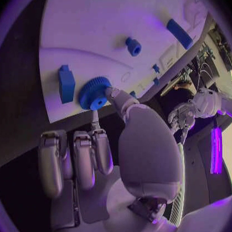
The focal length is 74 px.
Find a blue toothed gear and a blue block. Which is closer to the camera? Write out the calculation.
Blue toothed gear: at (93, 93), depth ≈ 10.5 cm
Blue block: at (66, 83), depth ≈ 5.0 cm
Comparison: 5.0 < 10.5
Answer: blue block
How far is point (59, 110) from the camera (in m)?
0.10
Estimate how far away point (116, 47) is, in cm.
6.3
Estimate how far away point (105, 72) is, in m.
0.10
